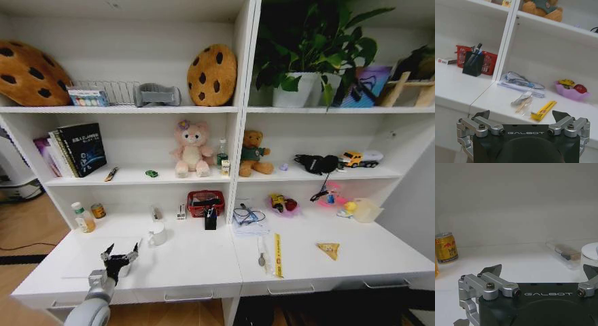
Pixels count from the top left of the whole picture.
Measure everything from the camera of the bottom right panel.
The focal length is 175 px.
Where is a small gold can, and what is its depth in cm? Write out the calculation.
Location: (445, 247)
Edge pixels: (441, 233), (449, 261)
Size in the image = √((449 - 441)² + (261 - 233)²) = 29 px
True size ≈ 9.8 cm
Depth = focal length × true size / size in the image = 175 × 9.8 / 29 = 59.1 cm
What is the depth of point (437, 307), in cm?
34.1
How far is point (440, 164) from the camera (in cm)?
62.5
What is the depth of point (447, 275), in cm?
48.8
